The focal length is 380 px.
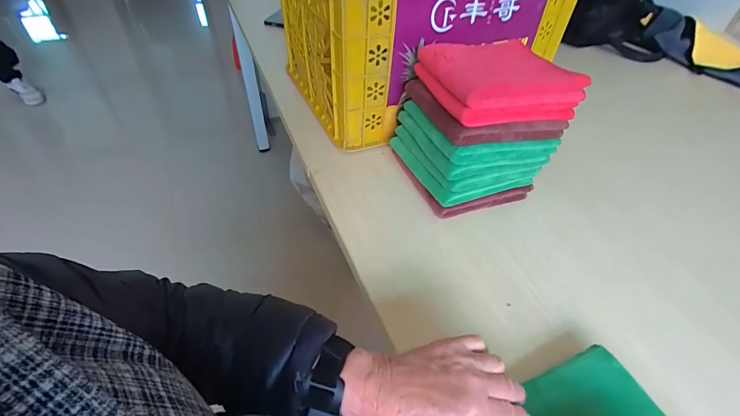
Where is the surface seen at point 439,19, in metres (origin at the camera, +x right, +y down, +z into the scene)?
(0.113, -0.305, 0.607)

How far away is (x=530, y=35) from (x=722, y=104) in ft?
1.589

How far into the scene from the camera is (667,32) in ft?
4.059

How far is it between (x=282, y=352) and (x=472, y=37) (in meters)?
0.614

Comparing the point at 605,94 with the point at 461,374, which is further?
the point at 605,94

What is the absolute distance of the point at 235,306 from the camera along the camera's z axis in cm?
33.8

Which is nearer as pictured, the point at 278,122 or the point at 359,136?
the point at 359,136

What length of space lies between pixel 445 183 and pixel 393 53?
0.239m

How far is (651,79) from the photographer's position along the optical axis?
1054 millimetres

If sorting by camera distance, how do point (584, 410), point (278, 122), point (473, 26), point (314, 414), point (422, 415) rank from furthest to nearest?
point (278, 122) > point (473, 26) > point (584, 410) > point (314, 414) > point (422, 415)

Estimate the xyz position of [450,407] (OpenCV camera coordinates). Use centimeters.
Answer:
(6.1, 15.1, 28.4)

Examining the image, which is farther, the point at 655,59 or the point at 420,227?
the point at 655,59

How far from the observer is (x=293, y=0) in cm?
83.5

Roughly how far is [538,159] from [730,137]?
0.515m

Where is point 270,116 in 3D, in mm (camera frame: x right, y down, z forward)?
(-664, -614, 2511)

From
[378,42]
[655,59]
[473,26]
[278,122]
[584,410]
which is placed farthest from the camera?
[278,122]

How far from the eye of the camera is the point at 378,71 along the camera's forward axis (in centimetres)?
62.5

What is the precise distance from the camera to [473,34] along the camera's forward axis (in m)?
0.666

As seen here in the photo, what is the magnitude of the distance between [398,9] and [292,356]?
51.1 cm

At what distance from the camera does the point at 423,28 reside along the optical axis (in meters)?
0.611

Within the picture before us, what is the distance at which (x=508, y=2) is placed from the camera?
2.101 feet

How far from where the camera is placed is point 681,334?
20.10 inches
